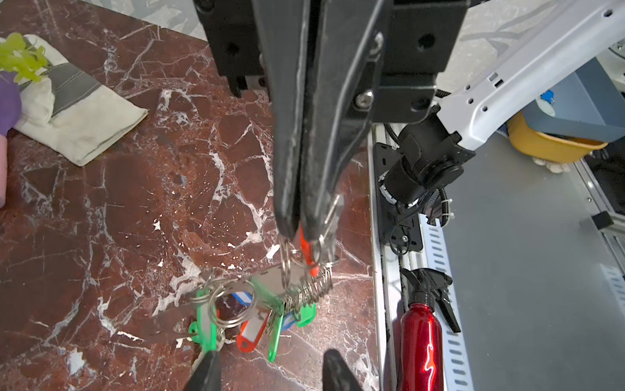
**Question:** How far is the spot at (529, 12) away from the spot at (422, 204) (mm)?
**Answer:** Around 411 millimeters.

**Question:** Please report the distance between the lens and the spot at (422, 204). Answer in mm.
**Answer:** Around 513 millimeters.

**Question:** how far apart the spot at (442, 245) and the spot at (495, 81)
Answer in mm.
**Answer:** The distance is about 244 millimeters.

**Question:** hey which is further back, the spot at (529, 12) or the spot at (452, 136)
**Answer:** the spot at (529, 12)

